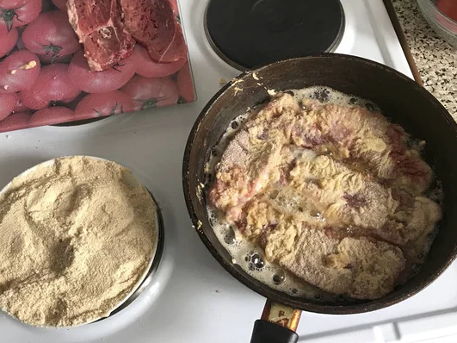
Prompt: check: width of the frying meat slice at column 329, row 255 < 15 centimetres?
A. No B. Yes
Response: B. Yes

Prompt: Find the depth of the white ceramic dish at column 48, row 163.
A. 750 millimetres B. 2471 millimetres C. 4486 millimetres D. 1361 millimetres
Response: A. 750 millimetres

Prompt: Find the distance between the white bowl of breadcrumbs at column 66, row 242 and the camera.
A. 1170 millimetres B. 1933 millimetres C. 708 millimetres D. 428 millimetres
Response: C. 708 millimetres

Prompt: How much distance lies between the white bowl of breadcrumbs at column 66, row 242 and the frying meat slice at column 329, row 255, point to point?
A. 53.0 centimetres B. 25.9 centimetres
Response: B. 25.9 centimetres

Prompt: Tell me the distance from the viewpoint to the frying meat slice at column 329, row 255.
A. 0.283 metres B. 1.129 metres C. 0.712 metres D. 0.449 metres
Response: C. 0.712 metres

